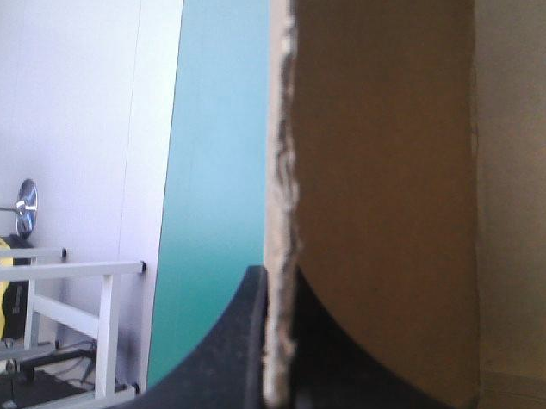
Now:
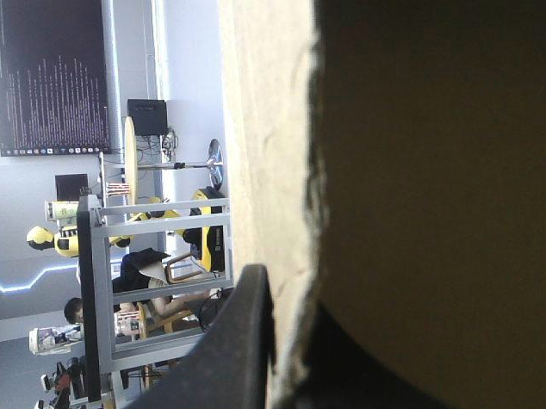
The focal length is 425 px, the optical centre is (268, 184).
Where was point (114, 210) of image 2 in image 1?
out of view
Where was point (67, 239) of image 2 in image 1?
out of view
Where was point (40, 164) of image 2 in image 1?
out of view
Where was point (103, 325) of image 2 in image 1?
out of view
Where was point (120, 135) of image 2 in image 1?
out of view
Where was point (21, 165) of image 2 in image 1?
out of view
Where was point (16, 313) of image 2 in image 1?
out of view
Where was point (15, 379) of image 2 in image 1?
out of view
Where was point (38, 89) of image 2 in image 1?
out of view
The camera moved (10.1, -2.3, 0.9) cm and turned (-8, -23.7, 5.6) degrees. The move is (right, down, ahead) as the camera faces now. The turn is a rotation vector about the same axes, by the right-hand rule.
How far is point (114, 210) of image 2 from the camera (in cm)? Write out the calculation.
In image 1: out of view, so can't triangulate
Estimated depth ≈ 223.3 cm
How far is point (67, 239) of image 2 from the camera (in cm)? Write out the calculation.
In image 1: out of view, so can't triangulate
Estimated depth ≈ 304.2 cm
